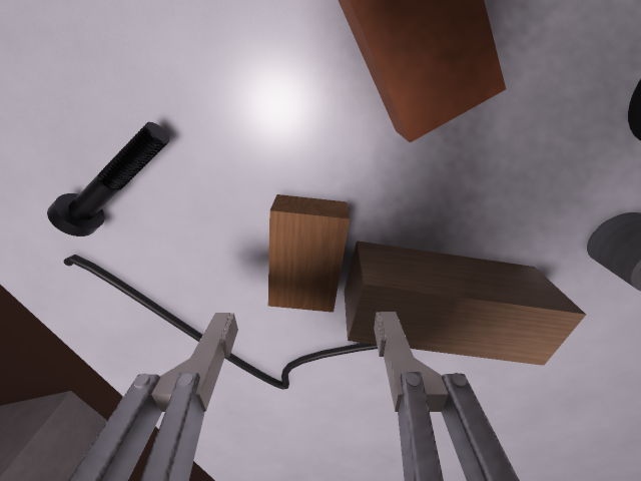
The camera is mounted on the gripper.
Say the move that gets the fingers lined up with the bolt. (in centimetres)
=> left by 10.0, up by 4.7
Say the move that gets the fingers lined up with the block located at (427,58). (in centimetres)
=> right by 4.5, up by 9.9
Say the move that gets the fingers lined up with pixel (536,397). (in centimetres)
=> right by 19.1, down by 14.5
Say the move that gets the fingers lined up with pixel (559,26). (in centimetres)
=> right by 10.6, up by 11.1
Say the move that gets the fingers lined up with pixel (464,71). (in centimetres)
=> right by 5.9, up by 9.5
